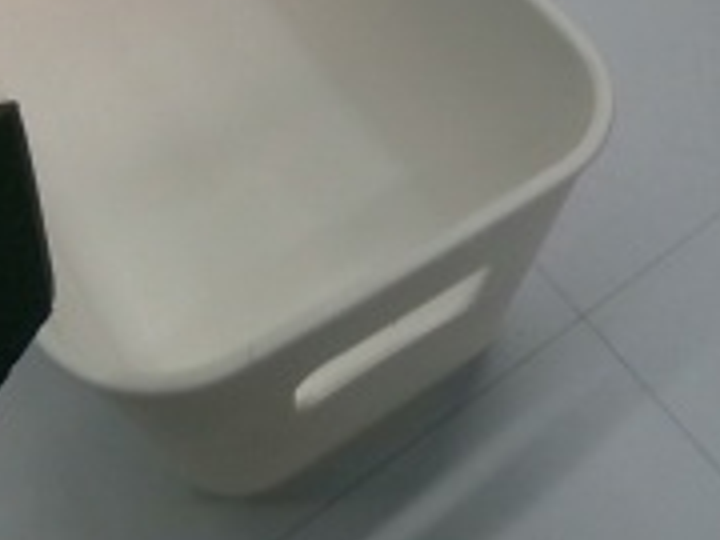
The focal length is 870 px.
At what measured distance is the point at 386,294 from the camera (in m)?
0.126

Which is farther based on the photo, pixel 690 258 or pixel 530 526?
pixel 690 258

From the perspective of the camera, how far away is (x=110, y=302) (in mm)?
223

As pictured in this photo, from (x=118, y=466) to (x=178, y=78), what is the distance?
0.112 m

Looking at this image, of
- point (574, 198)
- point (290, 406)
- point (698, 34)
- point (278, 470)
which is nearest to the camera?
point (290, 406)

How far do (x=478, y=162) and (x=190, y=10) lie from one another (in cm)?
11.9

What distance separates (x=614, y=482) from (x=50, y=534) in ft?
0.420

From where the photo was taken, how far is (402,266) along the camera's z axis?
12.4 cm

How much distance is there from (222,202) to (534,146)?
0.098 meters

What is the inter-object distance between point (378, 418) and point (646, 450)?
0.213ft

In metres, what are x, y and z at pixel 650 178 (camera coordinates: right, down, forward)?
(0.083, -0.026, 0.241)

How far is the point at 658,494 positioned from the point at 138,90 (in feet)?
0.581

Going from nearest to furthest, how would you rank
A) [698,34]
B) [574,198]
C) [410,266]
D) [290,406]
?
[410,266] → [290,406] → [574,198] → [698,34]

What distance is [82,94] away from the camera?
252mm

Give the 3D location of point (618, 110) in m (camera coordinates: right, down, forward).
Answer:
(0.077, -0.048, 0.252)

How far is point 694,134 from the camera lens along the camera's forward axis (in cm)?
24.8

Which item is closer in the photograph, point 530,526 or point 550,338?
point 530,526

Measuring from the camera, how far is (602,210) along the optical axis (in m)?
0.237

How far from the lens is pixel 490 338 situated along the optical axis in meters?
0.204

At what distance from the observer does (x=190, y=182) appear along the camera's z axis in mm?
239

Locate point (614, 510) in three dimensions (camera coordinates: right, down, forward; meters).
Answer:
(0.059, 0.055, 0.201)

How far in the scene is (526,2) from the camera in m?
0.148

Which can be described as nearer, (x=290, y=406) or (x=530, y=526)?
(x=290, y=406)
